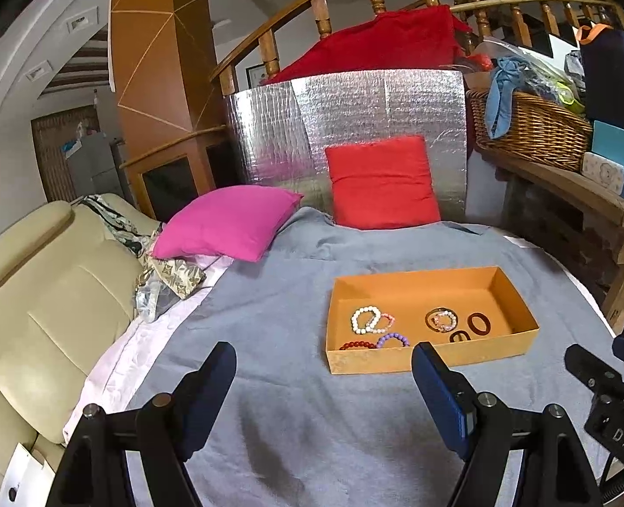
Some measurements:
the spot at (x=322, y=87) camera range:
37in
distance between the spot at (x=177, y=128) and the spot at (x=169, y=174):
8in
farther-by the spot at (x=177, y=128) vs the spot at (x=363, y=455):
24in
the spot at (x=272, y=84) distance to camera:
37in
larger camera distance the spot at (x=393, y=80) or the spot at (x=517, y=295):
the spot at (x=393, y=80)
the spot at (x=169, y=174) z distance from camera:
39in
